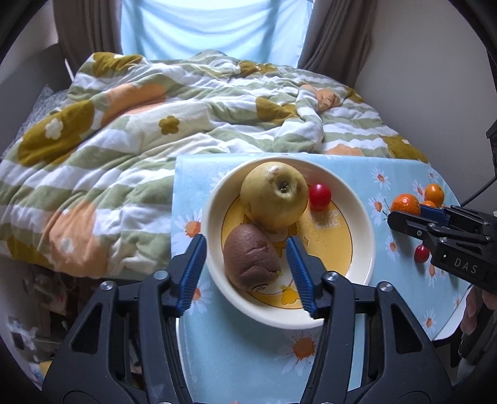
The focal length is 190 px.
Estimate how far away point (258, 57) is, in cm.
117.3
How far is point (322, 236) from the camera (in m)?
0.216
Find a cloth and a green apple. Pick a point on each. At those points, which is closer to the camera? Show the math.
Cloth: at (87, 180), depth ≈ 40.5 cm
Green apple: at (273, 192), depth ≈ 17.3 cm
Comparison: 17.3 < 40.5
Answer: green apple
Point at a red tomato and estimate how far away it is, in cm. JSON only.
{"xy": [320, 194], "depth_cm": 22.2}
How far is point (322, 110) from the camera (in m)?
0.767
